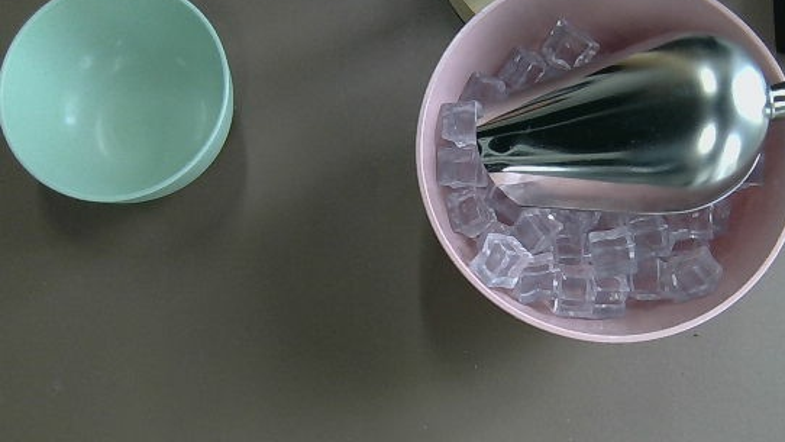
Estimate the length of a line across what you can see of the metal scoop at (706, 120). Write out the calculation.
Actual span ≈ 8.2 cm
Edges: (682, 36), (728, 192)
Span in the image = √((728 − 682)² + (192 − 36)²) = 163 px
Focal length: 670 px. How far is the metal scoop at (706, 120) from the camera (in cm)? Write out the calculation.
Distance from the camera = focal length × actual span / span in the image = 670 × 8.2 / 163 = 33.7 cm
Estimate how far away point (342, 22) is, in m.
0.451
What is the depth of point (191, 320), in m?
0.426
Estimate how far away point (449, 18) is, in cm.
45.2
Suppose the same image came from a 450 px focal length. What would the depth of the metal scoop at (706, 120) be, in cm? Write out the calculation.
Distance from the camera = focal length × actual span / span in the image = 450 × 8.2 / 163 = 22.6 cm
